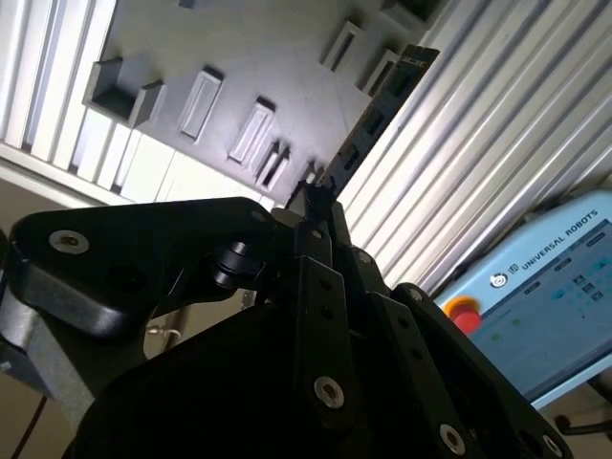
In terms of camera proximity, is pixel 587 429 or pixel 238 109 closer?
pixel 238 109

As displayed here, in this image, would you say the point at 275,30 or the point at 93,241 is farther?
the point at 275,30

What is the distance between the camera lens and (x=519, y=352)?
0.422m

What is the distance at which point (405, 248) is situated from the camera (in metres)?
0.390

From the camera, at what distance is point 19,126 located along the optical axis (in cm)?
32.2

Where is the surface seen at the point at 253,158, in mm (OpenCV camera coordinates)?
(-44, -61, 329)

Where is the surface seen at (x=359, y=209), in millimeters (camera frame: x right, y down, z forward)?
(53, -18, 368)

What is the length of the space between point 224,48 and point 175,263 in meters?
0.253

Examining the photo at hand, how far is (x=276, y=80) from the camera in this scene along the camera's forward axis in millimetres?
302

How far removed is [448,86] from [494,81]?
39mm

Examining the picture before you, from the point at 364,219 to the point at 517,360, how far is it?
0.822ft

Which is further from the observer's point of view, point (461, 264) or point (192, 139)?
point (461, 264)

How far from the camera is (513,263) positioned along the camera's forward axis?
36.2cm

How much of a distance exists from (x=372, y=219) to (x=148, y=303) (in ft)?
1.050

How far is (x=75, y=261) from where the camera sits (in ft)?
0.223

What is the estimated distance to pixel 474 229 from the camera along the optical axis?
0.381 m

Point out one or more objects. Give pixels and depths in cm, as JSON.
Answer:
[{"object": "tabletop slats", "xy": [478, 172], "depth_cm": 35.1}]

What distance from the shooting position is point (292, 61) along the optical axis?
0.972 ft
